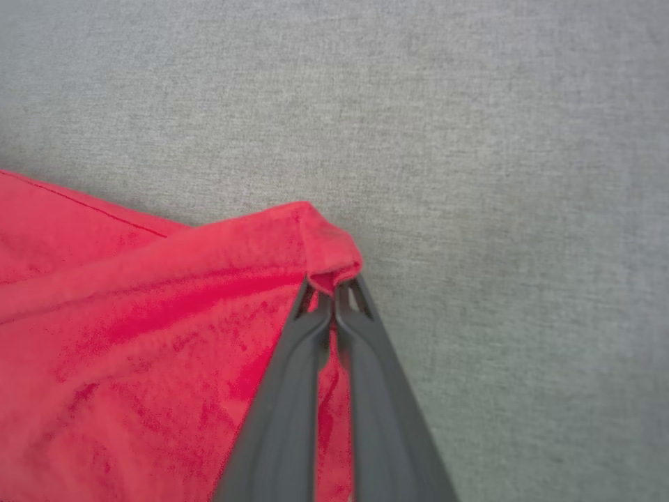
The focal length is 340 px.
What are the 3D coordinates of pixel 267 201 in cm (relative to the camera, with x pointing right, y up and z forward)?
(-3.1, 2.3, 15.8)

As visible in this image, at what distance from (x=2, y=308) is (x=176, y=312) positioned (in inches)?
4.01

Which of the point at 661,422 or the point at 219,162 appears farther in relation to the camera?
the point at 219,162

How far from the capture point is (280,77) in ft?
0.565

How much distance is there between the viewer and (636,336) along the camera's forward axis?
12.1 centimetres

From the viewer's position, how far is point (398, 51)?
0.530 ft

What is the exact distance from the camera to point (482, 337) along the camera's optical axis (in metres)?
0.130

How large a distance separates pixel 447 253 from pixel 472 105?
0.066 m

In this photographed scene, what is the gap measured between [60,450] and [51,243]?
100 mm

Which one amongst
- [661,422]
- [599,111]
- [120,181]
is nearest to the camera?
[661,422]

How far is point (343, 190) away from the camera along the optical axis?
5.96 inches

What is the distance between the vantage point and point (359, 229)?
0.146m

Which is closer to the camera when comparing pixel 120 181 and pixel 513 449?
pixel 513 449

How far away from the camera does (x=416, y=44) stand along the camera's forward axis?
161mm

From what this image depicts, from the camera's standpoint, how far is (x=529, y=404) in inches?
4.87

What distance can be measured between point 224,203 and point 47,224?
0.098 metres

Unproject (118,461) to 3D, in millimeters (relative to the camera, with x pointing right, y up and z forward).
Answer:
(-92, -90, 142)

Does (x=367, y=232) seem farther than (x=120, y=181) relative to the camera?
No

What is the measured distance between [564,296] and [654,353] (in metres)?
0.035

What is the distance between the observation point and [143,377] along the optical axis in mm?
149

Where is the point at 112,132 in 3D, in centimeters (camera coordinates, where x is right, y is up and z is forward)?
(-12.6, 6.7, 18.9)

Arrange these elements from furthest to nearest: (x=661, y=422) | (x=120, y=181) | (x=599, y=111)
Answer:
(x=120, y=181), (x=599, y=111), (x=661, y=422)

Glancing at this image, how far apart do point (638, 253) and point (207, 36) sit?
232 mm
